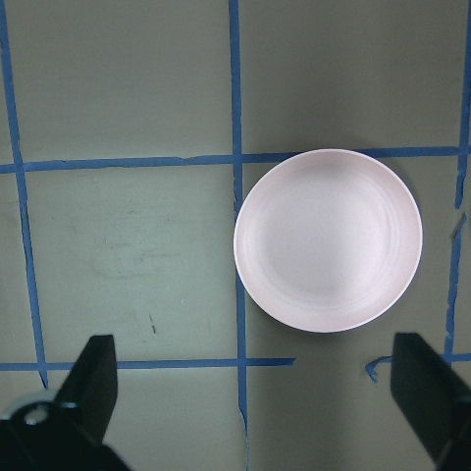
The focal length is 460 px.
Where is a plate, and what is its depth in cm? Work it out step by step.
Location: (328, 235)
Edges: (261, 307), (394, 174)
Size in pixels = √((394 - 261)² + (307 - 174)²) = 188 px
Physical size ≈ 20.0 cm
Depth = focal length · physical size / size in pixels = 460 · 20.0 / 188 = 48.9 cm
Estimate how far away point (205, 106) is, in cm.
48.6
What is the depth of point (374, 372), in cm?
54.2
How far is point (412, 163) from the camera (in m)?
0.492
